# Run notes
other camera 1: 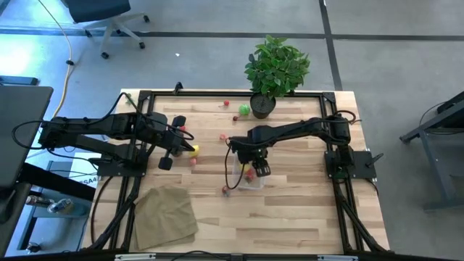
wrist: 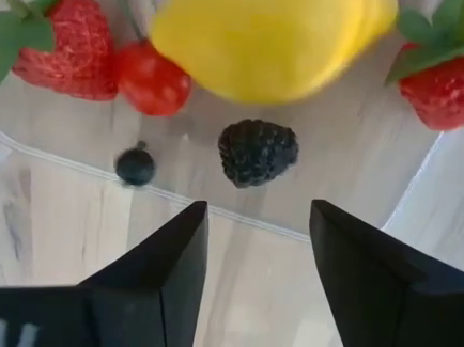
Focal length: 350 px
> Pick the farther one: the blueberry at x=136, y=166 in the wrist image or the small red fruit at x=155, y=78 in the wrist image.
blueberry
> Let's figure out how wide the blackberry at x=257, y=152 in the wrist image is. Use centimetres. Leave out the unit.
2.9
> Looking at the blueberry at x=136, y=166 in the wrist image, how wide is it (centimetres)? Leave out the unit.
1.6
